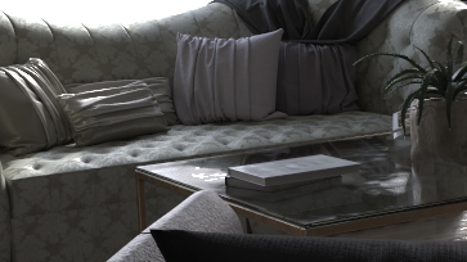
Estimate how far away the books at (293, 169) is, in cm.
319.8
